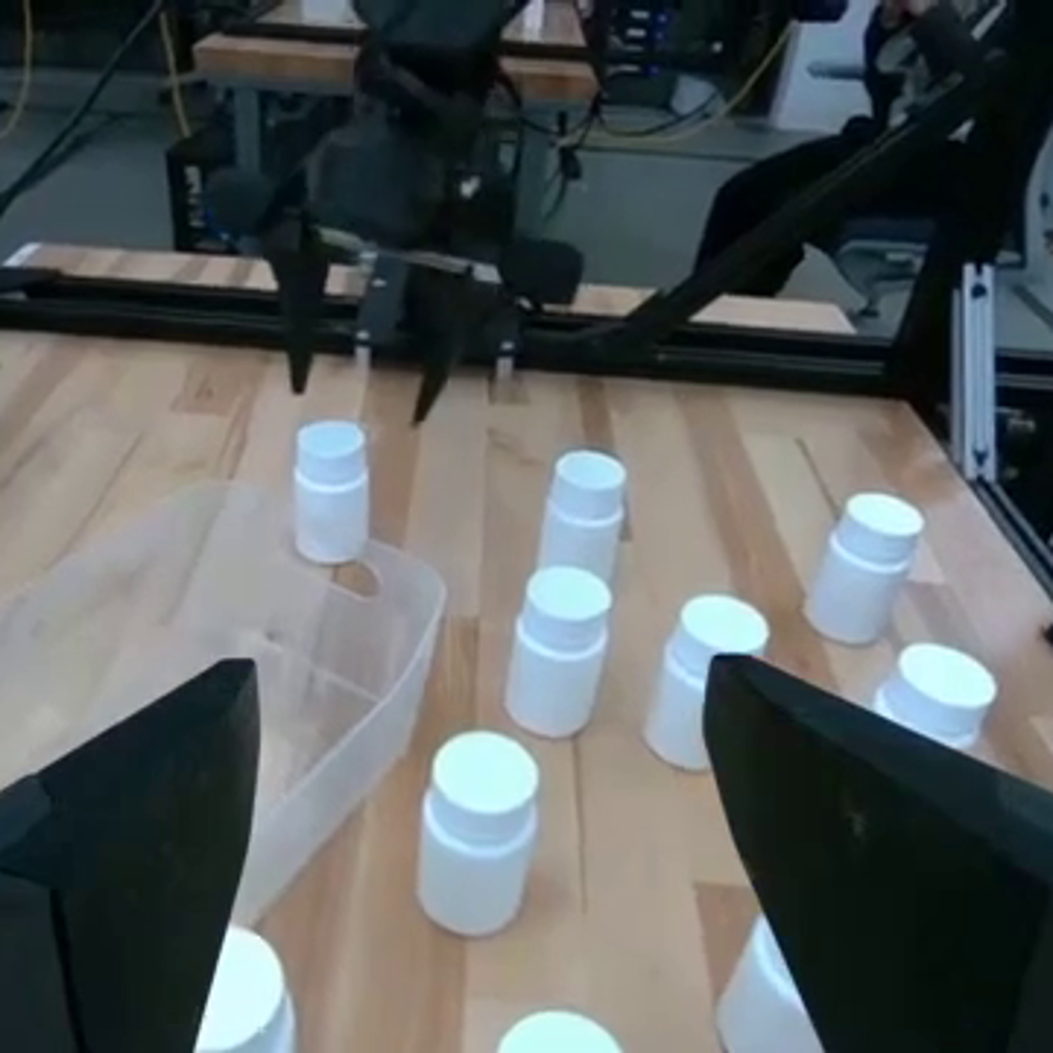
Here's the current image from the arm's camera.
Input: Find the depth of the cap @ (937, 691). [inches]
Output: Depth: 14.2 in.
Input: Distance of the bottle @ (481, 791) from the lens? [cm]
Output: The bottle @ (481, 791) sits about 31.3 cm away.
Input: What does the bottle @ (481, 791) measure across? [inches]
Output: Close to 1.5 in.
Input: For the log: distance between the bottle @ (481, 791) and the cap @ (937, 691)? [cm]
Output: Straight line: 18.7 cm.
